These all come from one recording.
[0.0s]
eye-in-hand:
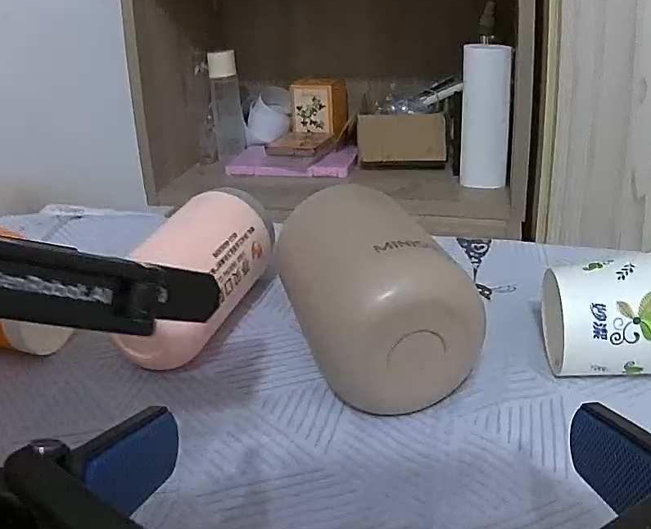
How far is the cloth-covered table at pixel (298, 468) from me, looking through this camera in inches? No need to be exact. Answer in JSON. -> {"estimate_in": 9}
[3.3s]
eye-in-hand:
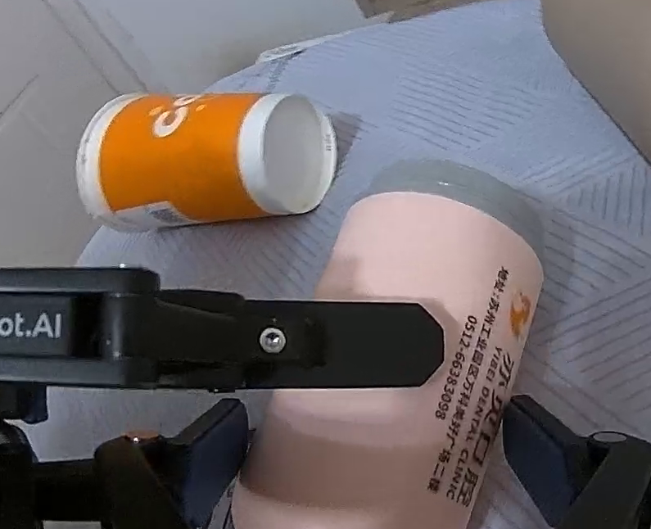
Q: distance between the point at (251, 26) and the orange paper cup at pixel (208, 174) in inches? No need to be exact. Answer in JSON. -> {"estimate_in": 43}
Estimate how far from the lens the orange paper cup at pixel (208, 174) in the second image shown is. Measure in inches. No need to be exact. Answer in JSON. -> {"estimate_in": 11}
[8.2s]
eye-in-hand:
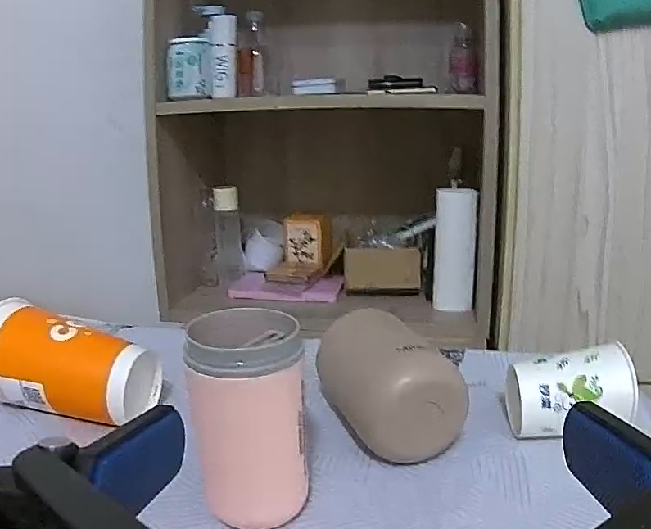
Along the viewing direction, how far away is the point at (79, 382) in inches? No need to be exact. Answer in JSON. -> {"estimate_in": 16}
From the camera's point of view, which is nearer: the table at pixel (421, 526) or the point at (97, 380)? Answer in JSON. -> {"estimate": "table at pixel (421, 526)"}
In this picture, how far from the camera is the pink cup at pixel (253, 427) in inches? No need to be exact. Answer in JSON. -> {"estimate_in": 11}
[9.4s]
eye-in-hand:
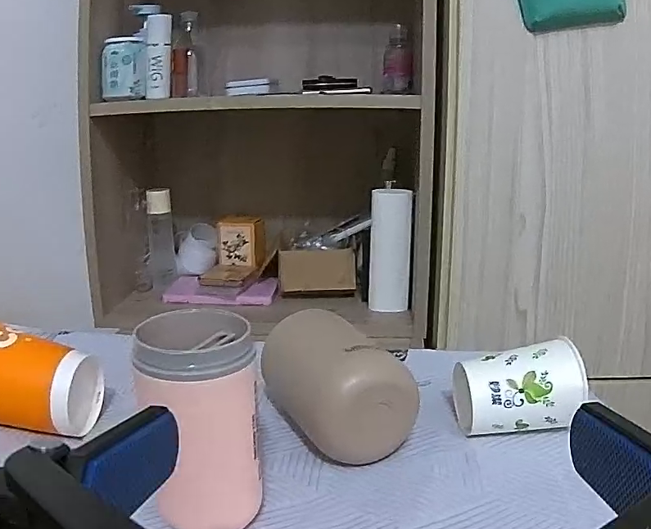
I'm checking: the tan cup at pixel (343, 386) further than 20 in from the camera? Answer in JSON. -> {"estimate": false}
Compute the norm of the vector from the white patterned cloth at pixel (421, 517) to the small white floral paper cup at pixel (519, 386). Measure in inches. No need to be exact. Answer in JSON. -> {"estimate_in": 5}
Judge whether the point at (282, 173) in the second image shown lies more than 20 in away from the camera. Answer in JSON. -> {"estimate": false}
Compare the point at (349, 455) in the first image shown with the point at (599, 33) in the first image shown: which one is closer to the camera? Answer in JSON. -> {"estimate": "point at (349, 455) in the first image shown"}
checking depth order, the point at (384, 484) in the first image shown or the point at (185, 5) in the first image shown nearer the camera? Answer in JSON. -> {"estimate": "point at (384, 484) in the first image shown"}
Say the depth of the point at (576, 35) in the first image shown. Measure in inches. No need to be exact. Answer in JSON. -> {"estimate_in": 21}
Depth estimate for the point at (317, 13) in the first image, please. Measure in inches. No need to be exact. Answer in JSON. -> {"estimate_in": 36}
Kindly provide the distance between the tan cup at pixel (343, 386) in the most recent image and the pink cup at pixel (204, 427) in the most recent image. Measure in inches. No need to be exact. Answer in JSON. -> {"estimate_in": 4}
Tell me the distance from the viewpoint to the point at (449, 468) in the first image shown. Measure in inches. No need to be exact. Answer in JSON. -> {"estimate_in": 9}
